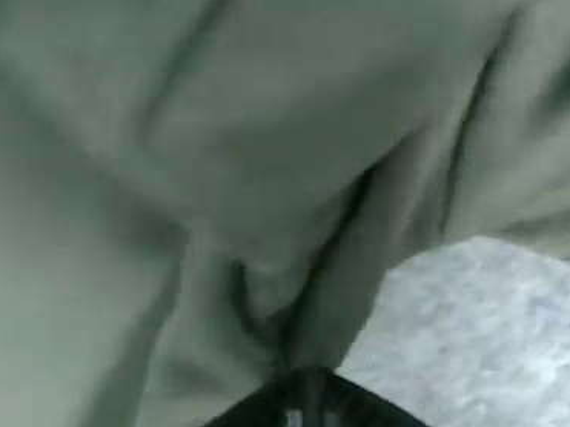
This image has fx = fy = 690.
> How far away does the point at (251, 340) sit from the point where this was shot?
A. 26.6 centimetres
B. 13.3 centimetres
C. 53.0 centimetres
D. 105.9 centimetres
B. 13.3 centimetres
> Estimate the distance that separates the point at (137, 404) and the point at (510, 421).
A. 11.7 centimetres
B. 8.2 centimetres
B. 8.2 centimetres
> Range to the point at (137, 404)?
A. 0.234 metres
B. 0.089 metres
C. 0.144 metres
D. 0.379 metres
C. 0.144 metres
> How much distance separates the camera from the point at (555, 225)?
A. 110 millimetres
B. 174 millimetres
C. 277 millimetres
A. 110 millimetres
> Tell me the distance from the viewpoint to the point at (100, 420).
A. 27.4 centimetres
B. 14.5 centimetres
B. 14.5 centimetres
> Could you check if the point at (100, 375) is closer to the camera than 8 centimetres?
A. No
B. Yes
A. No
